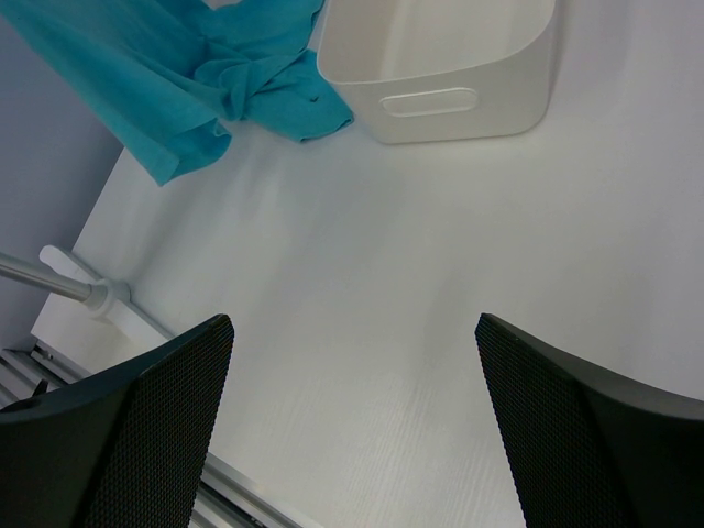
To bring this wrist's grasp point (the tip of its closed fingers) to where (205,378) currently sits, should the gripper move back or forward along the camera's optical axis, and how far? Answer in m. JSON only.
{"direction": "back", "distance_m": 0.025}

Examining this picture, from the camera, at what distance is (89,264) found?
0.640m

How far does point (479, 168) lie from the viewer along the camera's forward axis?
1.364 ft

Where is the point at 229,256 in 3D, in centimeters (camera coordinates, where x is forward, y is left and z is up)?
(52.0, 15.3, 1.4)

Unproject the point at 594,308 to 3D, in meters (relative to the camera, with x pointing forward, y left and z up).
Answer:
(0.334, -0.186, -0.031)

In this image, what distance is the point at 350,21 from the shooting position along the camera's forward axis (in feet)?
1.437

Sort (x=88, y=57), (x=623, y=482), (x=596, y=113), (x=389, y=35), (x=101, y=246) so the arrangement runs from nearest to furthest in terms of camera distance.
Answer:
(x=623, y=482), (x=88, y=57), (x=596, y=113), (x=389, y=35), (x=101, y=246)

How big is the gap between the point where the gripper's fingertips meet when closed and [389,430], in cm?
25.4

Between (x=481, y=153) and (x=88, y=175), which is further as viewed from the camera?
(x=88, y=175)

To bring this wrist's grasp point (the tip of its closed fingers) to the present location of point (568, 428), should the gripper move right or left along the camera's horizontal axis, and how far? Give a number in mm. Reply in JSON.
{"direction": "right", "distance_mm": 44}

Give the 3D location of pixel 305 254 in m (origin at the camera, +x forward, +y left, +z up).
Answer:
(0.472, 0.056, 0.015)

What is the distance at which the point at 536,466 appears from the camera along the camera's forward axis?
101 millimetres

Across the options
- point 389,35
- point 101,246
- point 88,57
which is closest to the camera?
point 88,57

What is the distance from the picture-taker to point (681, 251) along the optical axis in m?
0.321

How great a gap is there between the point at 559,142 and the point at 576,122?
24 mm

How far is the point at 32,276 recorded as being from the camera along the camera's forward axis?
0.479m

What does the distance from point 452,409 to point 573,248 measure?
167mm

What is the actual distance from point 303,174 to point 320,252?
0.360 feet

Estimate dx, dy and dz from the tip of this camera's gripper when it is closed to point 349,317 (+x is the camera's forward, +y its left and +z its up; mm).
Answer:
(274, 5, -28)

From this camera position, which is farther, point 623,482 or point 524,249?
point 524,249

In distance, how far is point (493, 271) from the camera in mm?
378

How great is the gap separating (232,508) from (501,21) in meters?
0.572

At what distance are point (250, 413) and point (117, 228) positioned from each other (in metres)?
0.383

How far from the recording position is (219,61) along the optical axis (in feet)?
1.948

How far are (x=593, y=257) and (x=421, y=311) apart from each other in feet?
0.487

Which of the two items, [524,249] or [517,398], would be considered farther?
[524,249]

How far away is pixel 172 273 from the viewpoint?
0.555m
